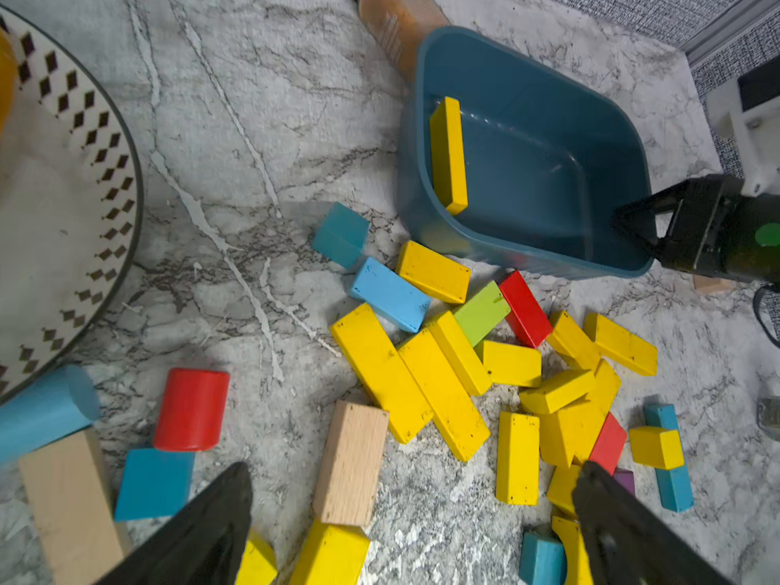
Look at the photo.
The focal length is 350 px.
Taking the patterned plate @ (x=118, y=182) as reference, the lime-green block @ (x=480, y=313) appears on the right side in the photo.
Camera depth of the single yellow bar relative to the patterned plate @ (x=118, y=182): farther.
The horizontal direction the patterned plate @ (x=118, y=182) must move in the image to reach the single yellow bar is right.
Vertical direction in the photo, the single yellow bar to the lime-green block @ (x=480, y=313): down.
